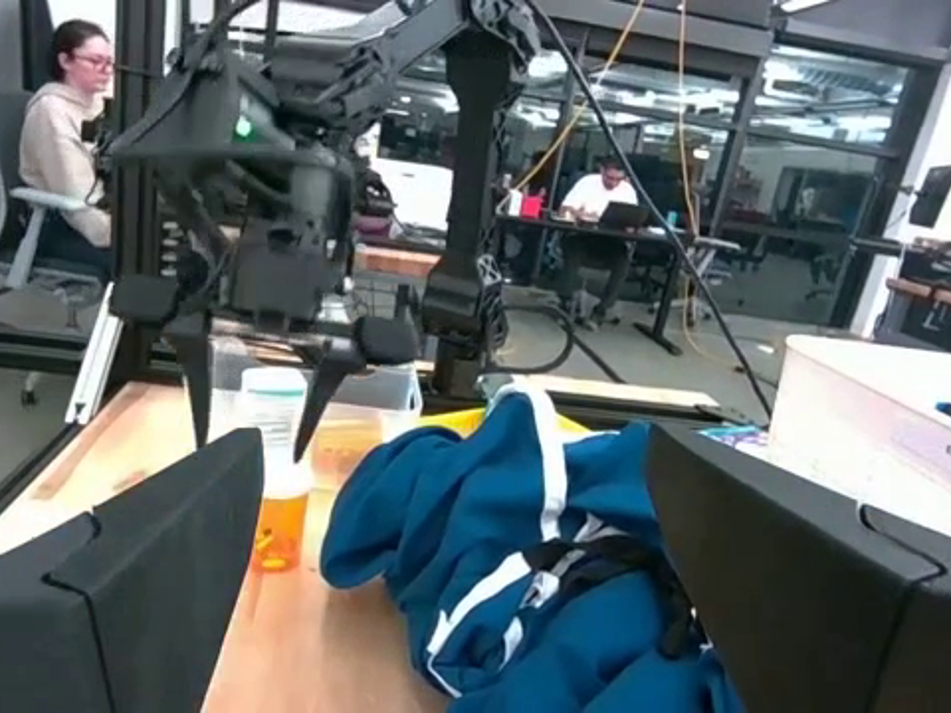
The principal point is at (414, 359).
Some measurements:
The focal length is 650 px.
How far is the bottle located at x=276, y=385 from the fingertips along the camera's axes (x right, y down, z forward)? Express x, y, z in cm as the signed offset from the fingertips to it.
(-11.7, 0.5, 40.7)
